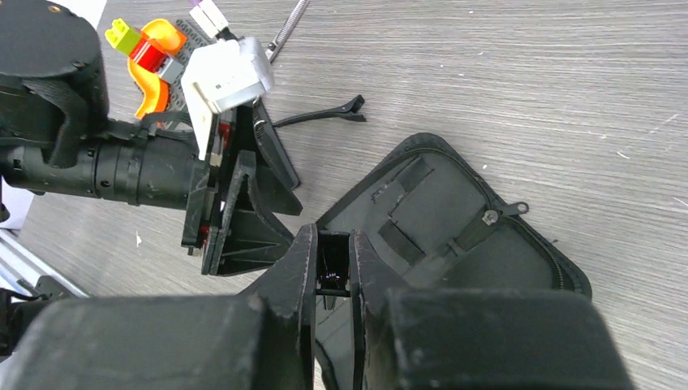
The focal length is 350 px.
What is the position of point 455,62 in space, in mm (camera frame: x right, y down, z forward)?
(103, -125, 328)

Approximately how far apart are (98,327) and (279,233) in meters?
0.23

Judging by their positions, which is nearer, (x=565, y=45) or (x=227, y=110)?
(x=227, y=110)

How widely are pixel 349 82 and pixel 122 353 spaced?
14.63 inches

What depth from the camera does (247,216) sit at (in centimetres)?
24.4

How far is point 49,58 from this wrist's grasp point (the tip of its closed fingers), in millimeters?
161

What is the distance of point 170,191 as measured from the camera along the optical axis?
23.6 centimetres

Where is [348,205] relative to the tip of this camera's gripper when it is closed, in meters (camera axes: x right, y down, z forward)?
(0.005, -0.008, 0.164)

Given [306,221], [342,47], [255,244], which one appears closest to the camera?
[255,244]

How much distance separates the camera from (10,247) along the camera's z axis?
62.1cm

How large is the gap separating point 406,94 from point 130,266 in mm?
424

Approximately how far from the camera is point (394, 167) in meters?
0.30

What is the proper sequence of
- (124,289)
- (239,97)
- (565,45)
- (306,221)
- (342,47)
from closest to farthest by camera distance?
(239,97), (565,45), (306,221), (342,47), (124,289)

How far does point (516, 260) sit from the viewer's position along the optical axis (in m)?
0.26

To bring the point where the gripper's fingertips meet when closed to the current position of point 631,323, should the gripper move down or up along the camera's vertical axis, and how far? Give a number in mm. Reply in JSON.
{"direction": "down", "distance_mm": 70}

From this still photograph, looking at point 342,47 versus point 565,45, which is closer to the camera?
point 565,45

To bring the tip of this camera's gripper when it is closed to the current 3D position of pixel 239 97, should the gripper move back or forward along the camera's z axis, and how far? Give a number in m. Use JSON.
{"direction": "forward", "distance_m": 0.059}

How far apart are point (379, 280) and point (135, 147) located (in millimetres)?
206

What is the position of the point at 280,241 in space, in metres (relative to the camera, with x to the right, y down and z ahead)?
(-0.050, 0.035, 0.270)

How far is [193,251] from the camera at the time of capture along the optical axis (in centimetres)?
26.0

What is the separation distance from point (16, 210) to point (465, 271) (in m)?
0.82

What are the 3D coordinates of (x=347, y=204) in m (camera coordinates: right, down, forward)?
(0.001, 0.007, 0.314)

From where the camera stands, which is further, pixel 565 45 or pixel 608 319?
pixel 565 45

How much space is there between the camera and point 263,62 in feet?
0.69

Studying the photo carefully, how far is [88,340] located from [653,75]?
1.163ft

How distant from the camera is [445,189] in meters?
0.29

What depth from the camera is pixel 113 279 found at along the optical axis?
0.48 meters
